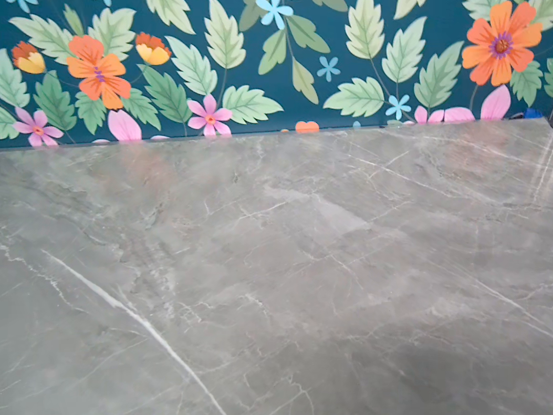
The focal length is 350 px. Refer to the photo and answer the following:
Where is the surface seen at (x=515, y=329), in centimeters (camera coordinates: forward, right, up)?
(22.8, 17.3, -8.2)

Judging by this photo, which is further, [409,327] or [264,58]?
[264,58]

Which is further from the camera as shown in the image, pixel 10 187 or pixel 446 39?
pixel 10 187

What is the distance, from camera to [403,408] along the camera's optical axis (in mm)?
208

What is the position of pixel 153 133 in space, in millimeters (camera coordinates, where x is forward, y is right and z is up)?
(534, -165, 94)

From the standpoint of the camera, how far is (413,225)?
0.319m

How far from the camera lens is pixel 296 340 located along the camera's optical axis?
0.257 meters

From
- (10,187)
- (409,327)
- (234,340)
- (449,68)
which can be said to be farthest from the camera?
(10,187)

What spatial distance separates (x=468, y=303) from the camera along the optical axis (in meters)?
0.250

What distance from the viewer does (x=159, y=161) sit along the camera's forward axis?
465 millimetres

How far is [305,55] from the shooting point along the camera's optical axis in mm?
440

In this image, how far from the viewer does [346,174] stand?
38.9 centimetres

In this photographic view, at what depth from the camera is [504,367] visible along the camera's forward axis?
0.211 metres

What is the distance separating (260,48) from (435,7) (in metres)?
0.203

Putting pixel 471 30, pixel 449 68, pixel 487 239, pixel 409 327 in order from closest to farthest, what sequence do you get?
pixel 409 327 < pixel 487 239 < pixel 471 30 < pixel 449 68

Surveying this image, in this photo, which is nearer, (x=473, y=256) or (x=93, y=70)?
(x=473, y=256)

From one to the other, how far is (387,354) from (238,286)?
133mm

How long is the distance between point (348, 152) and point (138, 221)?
24.0 centimetres

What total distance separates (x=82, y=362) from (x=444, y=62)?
1.511 ft

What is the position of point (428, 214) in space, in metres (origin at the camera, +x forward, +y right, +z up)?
(0.325, 0.148, -0.006)

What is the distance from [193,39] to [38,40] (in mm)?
181

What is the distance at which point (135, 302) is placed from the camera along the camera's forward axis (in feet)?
1.021

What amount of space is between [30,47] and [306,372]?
0.482 m
